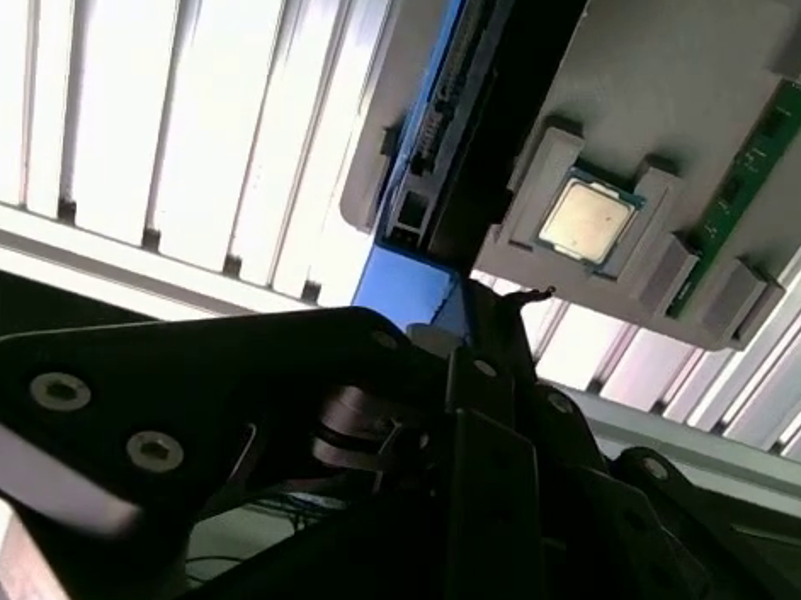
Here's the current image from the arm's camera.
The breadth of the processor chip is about 1.2 inches.
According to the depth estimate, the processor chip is 11.4 inches from the camera.
